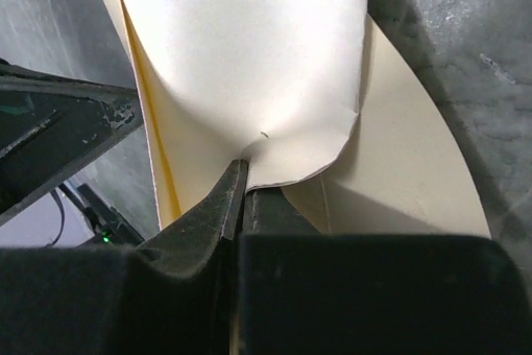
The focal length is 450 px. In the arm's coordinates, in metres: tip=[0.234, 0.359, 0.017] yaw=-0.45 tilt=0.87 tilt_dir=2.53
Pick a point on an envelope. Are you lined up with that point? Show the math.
Envelope: at (395, 185)
Going straight down, the gripper lands at: (262, 163)
Error right in the picture ~ 0.047 m
Error up in the picture ~ 0.032 m, ignoring height (the point only appears below the landing spot because of the viewpoint)
Picture right, in the arm's axes = (cos(yaw), sin(yaw)) = (cos(-0.45), sin(-0.45)) = (0.900, -0.435)
Picture up, in the arm's axes = (-sin(yaw), cos(yaw)) = (0.435, 0.900)
Move = error right * picture right + error up * picture up = 0.047 * (0.900, -0.435) + 0.032 * (0.435, 0.900) = (0.056, 0.008) m
New position = tip + move = (0.234, 0.359) + (0.056, 0.008) = (0.290, 0.367) m
Length of the move = sqrt(0.056**2 + 0.008**2) = 0.057 m
Lined up (within 0.02 m)? 0.057 >= 0.02, so no
